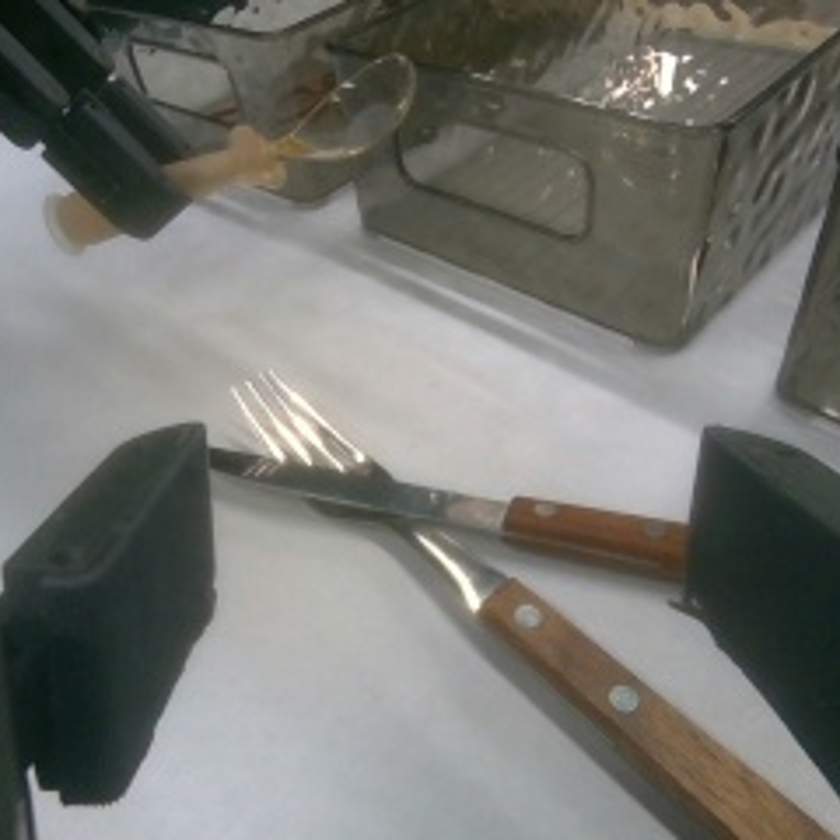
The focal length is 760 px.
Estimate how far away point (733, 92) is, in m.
0.375
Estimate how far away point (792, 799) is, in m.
0.152
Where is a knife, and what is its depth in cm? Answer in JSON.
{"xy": [631, 544], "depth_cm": 18.7}
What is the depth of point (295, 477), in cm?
22.3
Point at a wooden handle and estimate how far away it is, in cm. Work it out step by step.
Location: (663, 743)
Opposite edges: (627, 753), (667, 704)
Apparent span = sqrt((667 - 627)^2 + (753 - 704)^2) = 63 px
True span ≈ 1.3 cm
Depth = focal length * true span / apparent span = 760 * 1.3 / 63 = 15.7 cm
